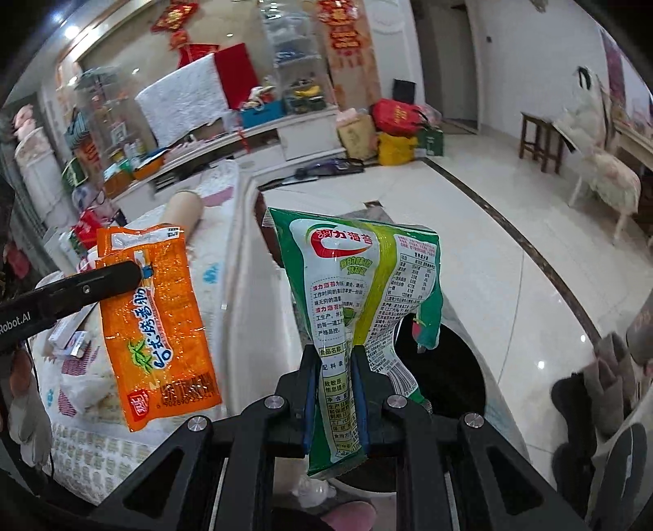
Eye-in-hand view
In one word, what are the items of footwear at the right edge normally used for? Walking
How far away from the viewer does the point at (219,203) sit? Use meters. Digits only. 0.442
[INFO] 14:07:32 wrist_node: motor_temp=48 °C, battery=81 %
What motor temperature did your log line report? 48 °C
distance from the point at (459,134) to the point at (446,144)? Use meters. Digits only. 0.658
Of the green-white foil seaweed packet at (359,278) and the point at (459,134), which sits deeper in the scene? point at (459,134)
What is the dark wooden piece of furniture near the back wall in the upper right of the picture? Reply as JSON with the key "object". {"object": "stool"}
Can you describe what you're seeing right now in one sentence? A green and white plastic packet is between my black gripper jaws in a cluttered room, with an orange packet over a table on the left and a shiny tiled floor, a stool and shoes on the right.
